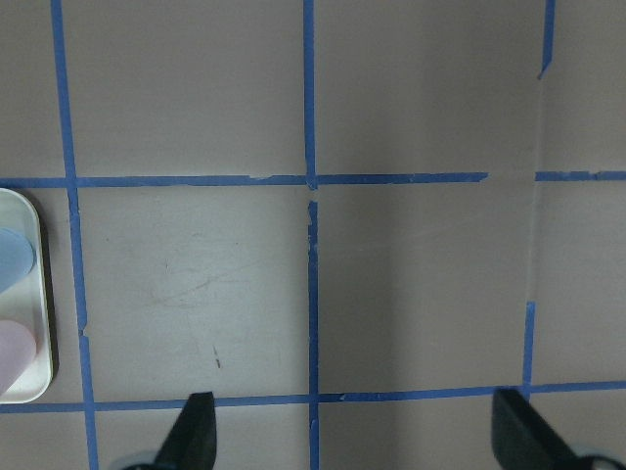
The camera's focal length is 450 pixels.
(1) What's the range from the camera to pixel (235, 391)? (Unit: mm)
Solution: 496 mm
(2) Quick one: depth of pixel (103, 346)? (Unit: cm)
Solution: 48.0 cm
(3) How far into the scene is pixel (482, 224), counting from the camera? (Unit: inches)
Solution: 19.1 in
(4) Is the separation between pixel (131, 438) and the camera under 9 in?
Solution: nope
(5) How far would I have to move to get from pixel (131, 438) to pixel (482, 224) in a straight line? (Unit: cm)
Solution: 44.6 cm
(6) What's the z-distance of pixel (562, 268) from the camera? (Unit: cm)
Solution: 49.8 cm
